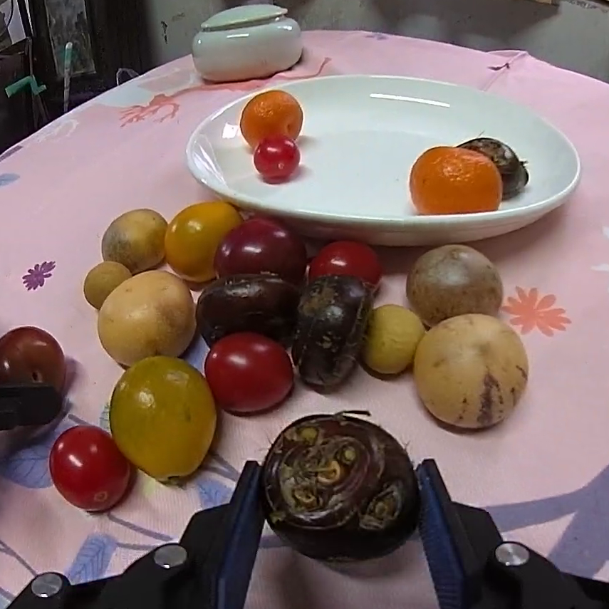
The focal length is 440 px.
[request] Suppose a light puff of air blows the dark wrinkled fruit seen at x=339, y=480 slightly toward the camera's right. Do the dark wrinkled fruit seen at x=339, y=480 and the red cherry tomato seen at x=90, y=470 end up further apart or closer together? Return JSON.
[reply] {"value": "further apart"}
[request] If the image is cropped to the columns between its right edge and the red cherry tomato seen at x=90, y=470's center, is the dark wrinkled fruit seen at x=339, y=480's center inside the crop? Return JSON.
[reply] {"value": "yes"}
